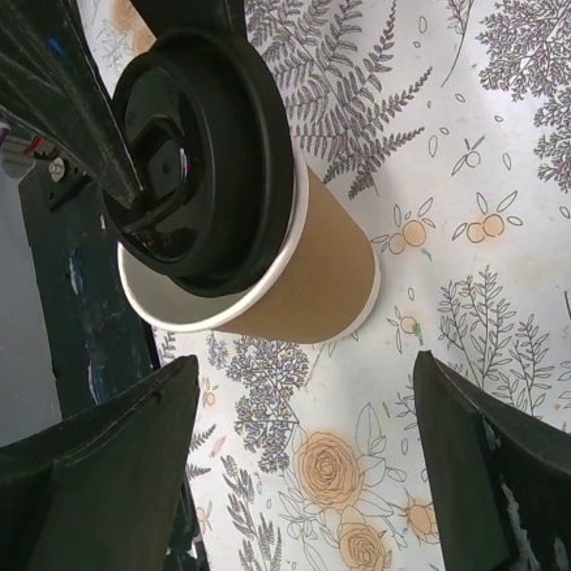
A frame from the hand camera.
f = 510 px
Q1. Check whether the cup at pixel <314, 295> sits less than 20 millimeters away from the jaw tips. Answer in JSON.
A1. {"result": false}

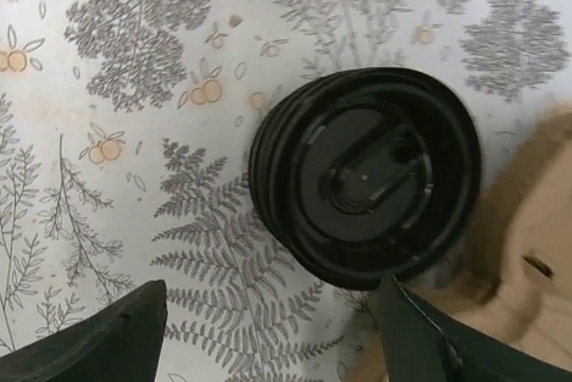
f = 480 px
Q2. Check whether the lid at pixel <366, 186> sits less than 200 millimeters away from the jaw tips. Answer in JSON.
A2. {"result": true}

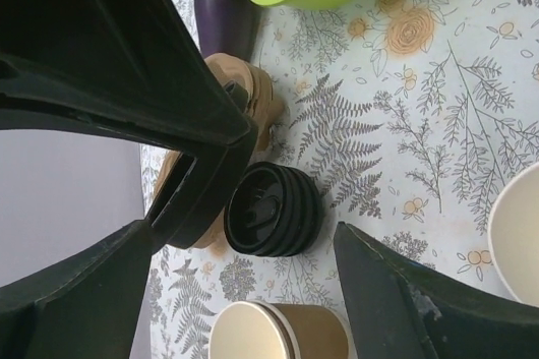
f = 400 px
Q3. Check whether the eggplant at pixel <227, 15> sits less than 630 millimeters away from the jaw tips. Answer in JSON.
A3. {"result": true}

